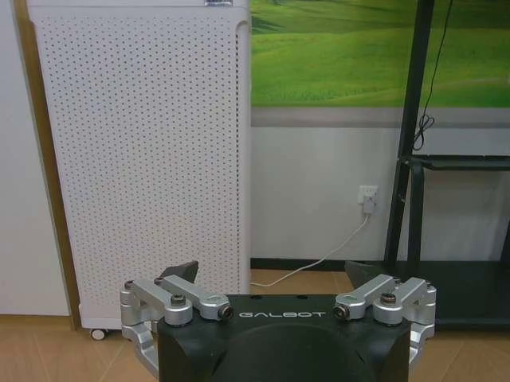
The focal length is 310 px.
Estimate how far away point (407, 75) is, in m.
1.285
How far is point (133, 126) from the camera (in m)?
0.862
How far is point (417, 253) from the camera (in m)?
1.155
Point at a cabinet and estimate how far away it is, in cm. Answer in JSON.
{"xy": [144, 152], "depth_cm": 88.1}
